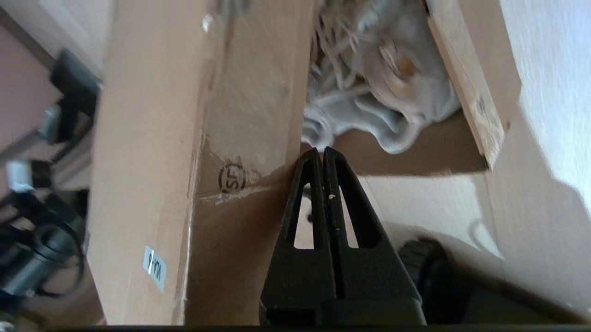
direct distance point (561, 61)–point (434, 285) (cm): 44.5
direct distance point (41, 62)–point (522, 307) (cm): 168.9
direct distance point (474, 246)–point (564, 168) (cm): 23.4
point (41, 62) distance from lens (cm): 117.1
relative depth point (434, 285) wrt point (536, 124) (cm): 26.0
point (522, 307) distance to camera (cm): 52.3
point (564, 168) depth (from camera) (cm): 32.4
